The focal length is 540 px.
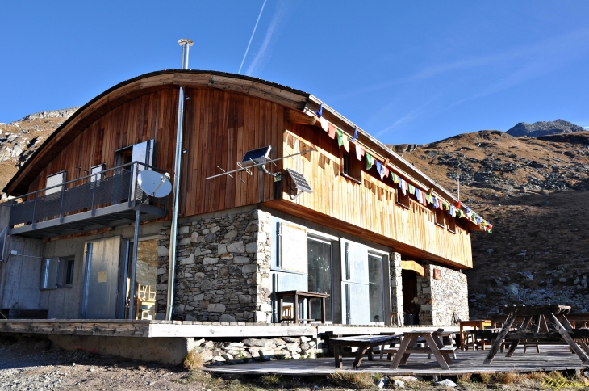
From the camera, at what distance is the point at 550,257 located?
103 ft

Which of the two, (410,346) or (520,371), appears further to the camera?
(410,346)

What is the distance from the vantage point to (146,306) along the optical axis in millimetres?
15133

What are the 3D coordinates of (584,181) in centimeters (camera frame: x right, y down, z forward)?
(2872, -140, 5319)

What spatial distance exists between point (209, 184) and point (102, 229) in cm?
385

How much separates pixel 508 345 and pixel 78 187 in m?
11.0

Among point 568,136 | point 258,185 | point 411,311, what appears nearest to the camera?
point 258,185

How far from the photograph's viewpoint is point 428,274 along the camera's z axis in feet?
61.8

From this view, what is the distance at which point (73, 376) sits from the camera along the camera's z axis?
7.88m

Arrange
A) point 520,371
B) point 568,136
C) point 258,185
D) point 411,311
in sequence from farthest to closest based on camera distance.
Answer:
point 568,136, point 411,311, point 258,185, point 520,371

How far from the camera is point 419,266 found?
61.0 feet

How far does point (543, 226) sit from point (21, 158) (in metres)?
61.8

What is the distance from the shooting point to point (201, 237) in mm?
11812

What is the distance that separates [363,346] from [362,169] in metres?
7.21

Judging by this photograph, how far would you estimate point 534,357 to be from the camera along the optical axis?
28.6ft

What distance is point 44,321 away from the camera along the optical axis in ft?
31.8

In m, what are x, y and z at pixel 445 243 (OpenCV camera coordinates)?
(5.50, 1.75, 19.55)

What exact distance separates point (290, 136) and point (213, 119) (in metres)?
2.11

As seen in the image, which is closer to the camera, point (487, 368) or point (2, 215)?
point (487, 368)

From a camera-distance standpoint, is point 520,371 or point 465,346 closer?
point 520,371

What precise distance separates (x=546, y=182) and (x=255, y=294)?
50126 millimetres

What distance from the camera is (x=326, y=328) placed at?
35.2ft

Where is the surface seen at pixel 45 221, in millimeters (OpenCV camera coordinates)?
(-6421, 676, 13859)
